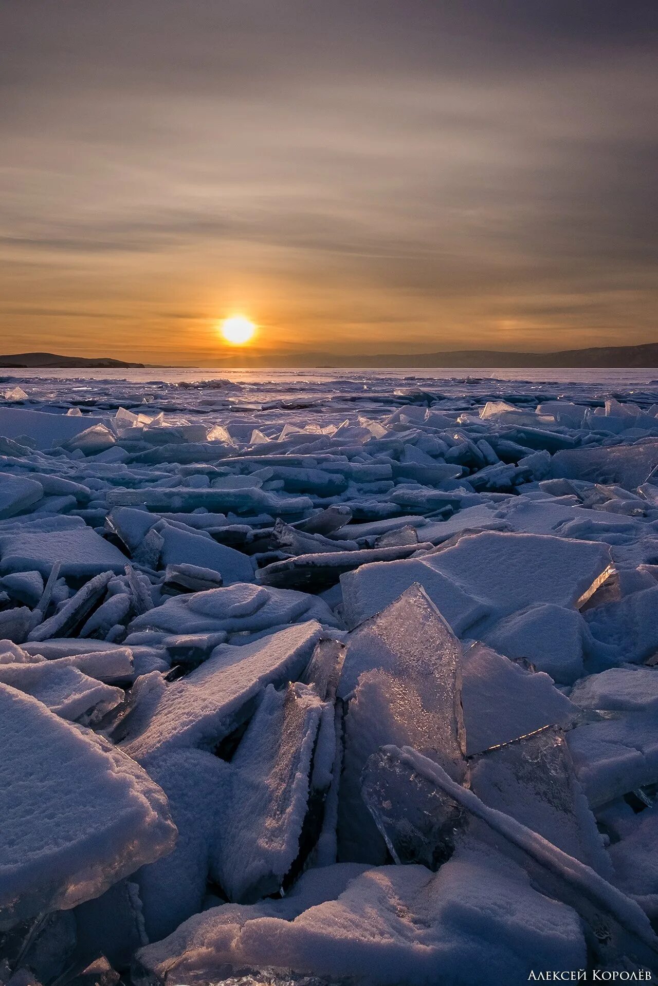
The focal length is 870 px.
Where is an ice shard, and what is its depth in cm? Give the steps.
Pixel: (398, 704)
Opposite edges: (358, 860), (425, 593)
Span in the image = √((425 - 358)² + (860 - 593)²) = 275 px
True span ≈ 60.0 cm
Depth = focal length · true span / span in the image = 870 · 60.0 / 275 = 189.8 cm
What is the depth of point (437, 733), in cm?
179.0
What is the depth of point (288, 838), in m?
1.580
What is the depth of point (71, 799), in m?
1.531
